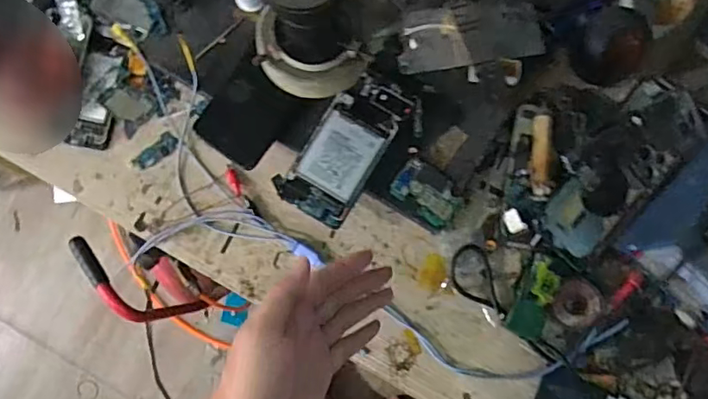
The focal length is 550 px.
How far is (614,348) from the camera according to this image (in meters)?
0.552

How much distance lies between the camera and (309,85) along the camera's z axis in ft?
1.486

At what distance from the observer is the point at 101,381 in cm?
128.2

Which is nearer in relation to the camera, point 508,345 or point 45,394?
point 508,345

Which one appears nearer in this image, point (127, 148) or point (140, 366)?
point (127, 148)

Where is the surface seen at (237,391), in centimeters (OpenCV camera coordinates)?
(-7.6, 12.4, 35.7)

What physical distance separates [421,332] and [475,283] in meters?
0.074

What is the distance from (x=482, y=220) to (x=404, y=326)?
13.6 cm

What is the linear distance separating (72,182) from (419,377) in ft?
1.384

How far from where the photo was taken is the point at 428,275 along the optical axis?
22.40 inches

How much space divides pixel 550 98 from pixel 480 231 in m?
0.162

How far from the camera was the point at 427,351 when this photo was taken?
0.562 m

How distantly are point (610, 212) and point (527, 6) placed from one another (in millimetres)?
237

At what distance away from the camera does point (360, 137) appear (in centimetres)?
55.3

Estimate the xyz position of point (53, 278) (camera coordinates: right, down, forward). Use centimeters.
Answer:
(-73.9, 19.4, 135.5)

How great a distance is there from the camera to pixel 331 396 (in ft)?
4.226

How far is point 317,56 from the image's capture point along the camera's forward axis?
0.438 metres

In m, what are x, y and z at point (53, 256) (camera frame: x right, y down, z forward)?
(-0.745, 0.140, 1.367)

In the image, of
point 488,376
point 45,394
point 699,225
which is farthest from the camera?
point 45,394

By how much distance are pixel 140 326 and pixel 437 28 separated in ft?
3.363

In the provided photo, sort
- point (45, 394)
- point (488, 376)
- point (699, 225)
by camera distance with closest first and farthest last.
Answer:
point (699, 225) → point (488, 376) → point (45, 394)

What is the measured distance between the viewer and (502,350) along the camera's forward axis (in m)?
0.567

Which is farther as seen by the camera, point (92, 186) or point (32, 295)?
point (32, 295)
